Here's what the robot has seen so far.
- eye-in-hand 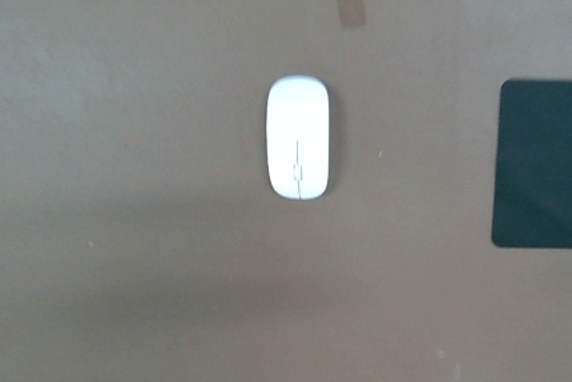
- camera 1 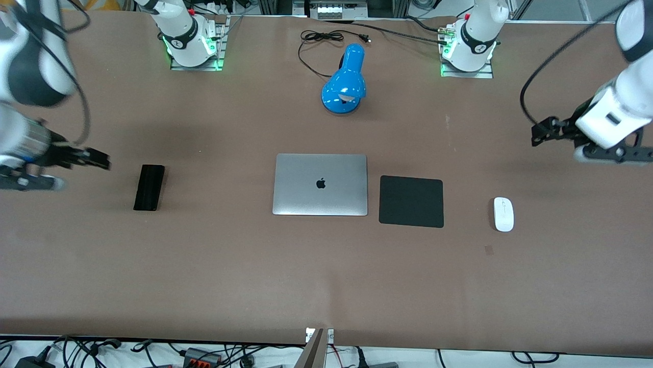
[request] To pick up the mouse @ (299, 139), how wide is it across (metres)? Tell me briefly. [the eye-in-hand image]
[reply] I'd estimate 0.060 m.
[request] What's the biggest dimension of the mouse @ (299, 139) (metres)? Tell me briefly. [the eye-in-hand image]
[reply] 0.114 m end to end.
